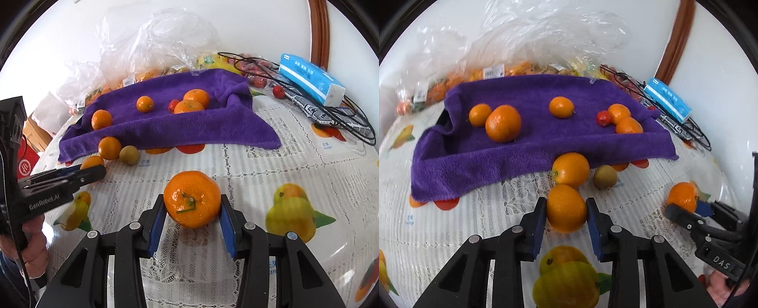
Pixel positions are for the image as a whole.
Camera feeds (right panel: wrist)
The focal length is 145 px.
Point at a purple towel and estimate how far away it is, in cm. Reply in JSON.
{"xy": [532, 147], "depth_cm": 12.1}
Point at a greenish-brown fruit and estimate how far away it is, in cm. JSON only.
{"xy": [605, 176], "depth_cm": 13.7}
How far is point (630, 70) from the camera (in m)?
0.461
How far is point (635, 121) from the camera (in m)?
0.186
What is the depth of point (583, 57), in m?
0.242
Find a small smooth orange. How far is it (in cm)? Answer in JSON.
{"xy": [566, 211], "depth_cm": 9.9}
